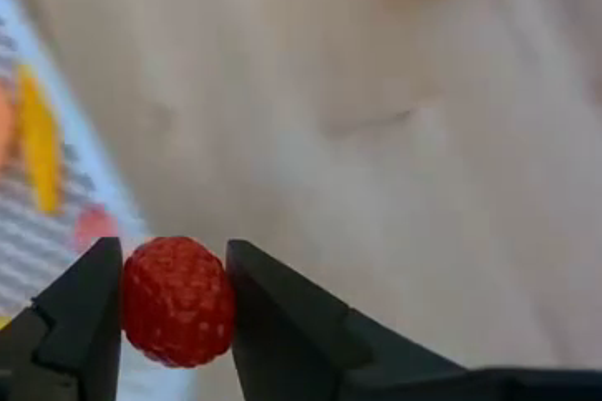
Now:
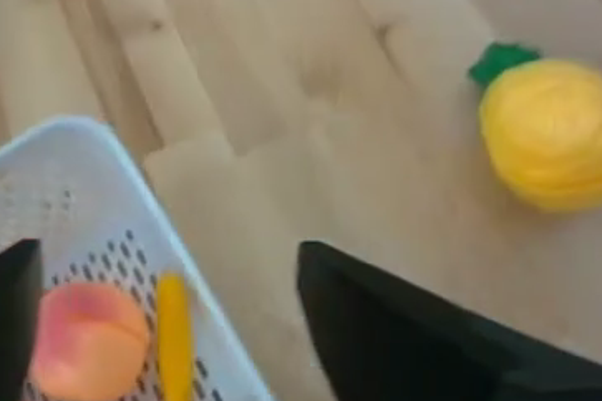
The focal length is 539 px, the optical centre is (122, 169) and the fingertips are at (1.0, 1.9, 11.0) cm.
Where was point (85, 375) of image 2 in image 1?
out of view
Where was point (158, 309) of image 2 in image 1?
[22, 94]
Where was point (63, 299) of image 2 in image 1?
out of view
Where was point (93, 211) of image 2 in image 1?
out of view
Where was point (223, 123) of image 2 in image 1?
out of view
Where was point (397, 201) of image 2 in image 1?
out of view
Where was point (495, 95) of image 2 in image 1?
out of view
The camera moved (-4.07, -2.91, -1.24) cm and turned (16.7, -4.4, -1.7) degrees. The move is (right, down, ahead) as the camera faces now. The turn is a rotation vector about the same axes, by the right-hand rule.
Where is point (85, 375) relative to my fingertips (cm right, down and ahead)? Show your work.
Same point in image 1: out of view, so can't triangulate
Depth ≈ 21.1 cm
Right of the camera = (x - centre x) * depth / focal length = (85 - 122) * 21.1 / 539 = -1.4 cm
Down from the camera = (y - centre y) * depth / focal length = (375 - 169) * 21.1 / 539 = 8.1 cm
From the fingertips = (right, down, depth) - fingertips = (-1.4, 8.1, 21.1) - (1.0, 1.9, 11.0) = (-2.4, 6.2, 10.1) cm
If I closed now, would that point be between the fingertips? no
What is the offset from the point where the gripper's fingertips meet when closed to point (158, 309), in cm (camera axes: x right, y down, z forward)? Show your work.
Same point in image 1: (22, 94)
Lens distortion: small
With the camera's turn undone = (22, 94) rotated by (-16.7, 4.4, 1.7) degrees = (64, 250)
Shift in x = 64 - 158 = -94 px
Pixels from centre = 64 - 122 = -58 px
Depth = (focal length * move right - pixels from centre * move ahead) / shift = (539 * (-4.07) - (-58) * (-1.24)) / (-94) = (-2193.73 - 71.92) / (-94) = -2265.65 / (-94) = 24.1 cm
Right of the camera = (x - centre x) * depth / focal length = (158 - 122) * 24.1 / 539 = 1.6 cm
Down from the camera = (y - centre y) * depth / focal length = (309 - 169) * 24.1 / 539 = 6.3 cm
From the fingertips = (right, down, depth) - fingertips = (1.6, 6.3, 24.1) - (1.0, 1.9, 11.0) = (0.6, 4.4, 13.1) cm
If I closed now, would that point be between the fingertips? no
